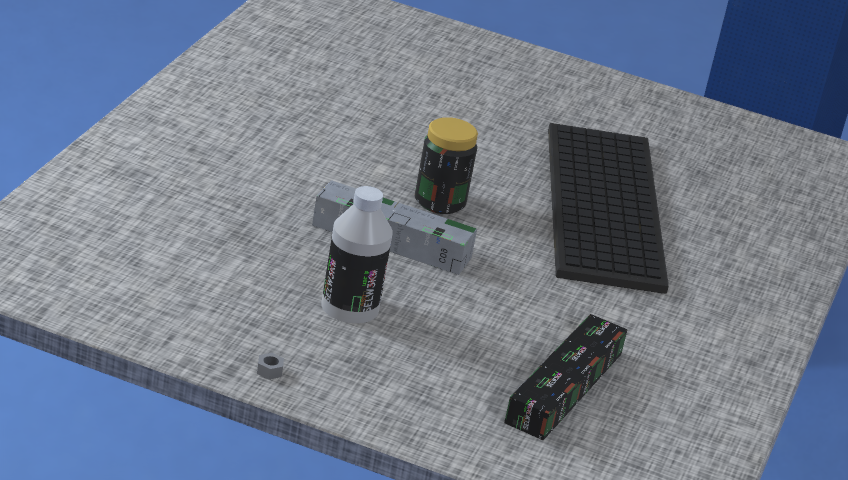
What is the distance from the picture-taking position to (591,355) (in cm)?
219.9

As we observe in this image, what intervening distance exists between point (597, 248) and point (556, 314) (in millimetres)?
138

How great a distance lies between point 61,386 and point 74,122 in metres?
0.909

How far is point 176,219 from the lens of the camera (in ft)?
7.763

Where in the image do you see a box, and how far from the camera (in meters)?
(565, 377), 2.156 meters

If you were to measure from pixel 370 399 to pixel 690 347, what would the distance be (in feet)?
1.299

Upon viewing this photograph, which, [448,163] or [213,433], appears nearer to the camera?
[448,163]

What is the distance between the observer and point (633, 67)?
487.2cm

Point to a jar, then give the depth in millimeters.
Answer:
[446,165], 2429 millimeters

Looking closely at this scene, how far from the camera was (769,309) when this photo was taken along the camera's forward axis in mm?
2403

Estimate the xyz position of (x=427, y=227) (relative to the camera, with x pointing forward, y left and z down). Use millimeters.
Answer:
(2358, -4, -14)

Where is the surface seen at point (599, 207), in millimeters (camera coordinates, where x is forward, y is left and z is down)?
(2509, -212, -39)

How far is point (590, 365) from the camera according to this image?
7.160 ft

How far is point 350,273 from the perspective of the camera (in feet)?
7.251

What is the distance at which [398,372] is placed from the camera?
2177mm

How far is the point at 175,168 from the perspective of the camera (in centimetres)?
246.3

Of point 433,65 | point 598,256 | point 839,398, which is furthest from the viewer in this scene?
point 839,398

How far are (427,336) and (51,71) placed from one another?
234.8 cm

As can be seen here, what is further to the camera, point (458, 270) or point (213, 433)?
point (213, 433)
